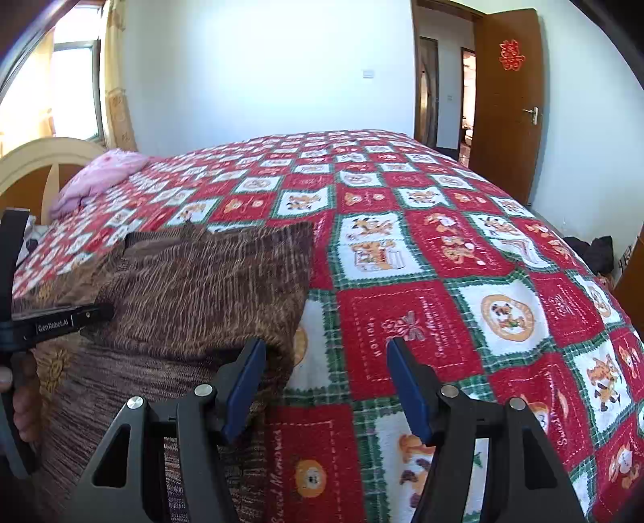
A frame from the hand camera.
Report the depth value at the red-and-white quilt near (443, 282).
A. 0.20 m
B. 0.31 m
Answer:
A.
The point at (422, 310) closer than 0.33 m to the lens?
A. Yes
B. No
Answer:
A.
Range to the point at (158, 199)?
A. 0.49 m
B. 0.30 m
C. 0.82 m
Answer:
A.
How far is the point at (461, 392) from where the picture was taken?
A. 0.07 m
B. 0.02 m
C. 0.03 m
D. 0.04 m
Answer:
A.
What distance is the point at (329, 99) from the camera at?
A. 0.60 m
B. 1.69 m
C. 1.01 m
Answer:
B.
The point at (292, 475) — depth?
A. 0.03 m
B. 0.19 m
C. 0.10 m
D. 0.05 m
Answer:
C.
